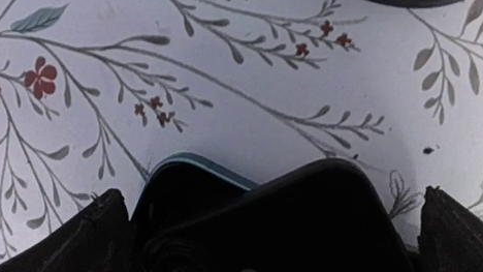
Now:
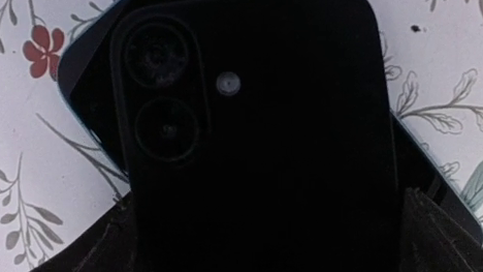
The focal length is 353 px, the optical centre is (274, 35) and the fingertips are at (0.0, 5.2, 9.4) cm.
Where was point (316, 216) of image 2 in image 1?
out of view
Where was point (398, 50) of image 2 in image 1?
[415, 177]
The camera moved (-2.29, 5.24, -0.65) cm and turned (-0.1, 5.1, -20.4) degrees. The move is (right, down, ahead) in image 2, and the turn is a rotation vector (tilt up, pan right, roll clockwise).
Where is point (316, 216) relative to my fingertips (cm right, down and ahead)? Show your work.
Match in image 1: out of view, so can't triangulate
Estimated depth ~ 8.1 cm
Right of the camera ~ 1.1 cm
Down from the camera ~ 4.6 cm
Offset = (right, down, depth) - fingertips = (1.1, 4.6, 8.1) - (0.0, 5.2, 9.4) = (1.1, -0.6, -1.3) cm
If I closed now, would that point be between the fingertips? maybe
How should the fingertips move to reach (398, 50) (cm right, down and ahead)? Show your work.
Match in image 1: (415, 177)
Lens distortion: too large to triangulate
Estimated depth ~ 11.1 cm
Right of the camera ~ 4.1 cm
Down from the camera ~ 0.5 cm
Offset = (right, down, depth) - fingertips = (4.1, 0.5, 11.1) - (0.0, 5.2, 9.4) = (4.1, -4.7, 1.7) cm
If I closed now, would that point be between the fingertips? no
